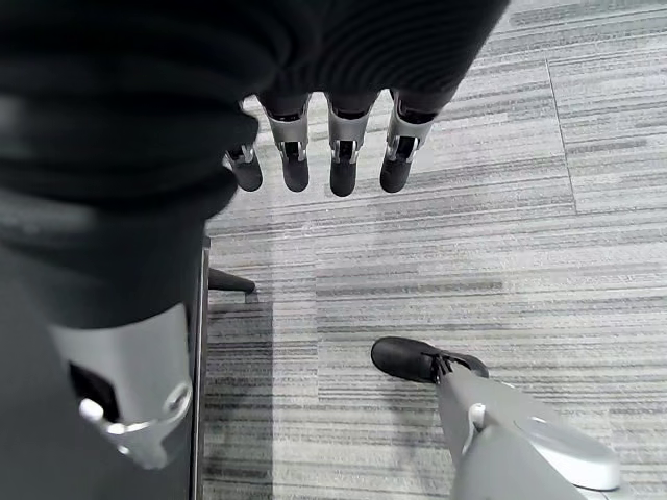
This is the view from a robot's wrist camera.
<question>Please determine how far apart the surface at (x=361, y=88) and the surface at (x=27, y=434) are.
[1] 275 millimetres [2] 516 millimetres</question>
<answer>[1]</answer>
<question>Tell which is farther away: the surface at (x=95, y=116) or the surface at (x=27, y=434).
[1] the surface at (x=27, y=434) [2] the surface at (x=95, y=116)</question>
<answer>[1]</answer>
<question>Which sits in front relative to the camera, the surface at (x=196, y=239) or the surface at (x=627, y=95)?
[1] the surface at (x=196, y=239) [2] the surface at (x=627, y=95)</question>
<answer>[1]</answer>
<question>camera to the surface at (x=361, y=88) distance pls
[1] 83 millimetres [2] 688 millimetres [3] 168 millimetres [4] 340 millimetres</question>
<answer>[1]</answer>
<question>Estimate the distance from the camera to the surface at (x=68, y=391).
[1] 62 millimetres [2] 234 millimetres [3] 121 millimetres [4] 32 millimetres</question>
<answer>[2]</answer>
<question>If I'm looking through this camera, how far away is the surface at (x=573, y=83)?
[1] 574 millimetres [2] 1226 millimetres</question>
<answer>[1]</answer>
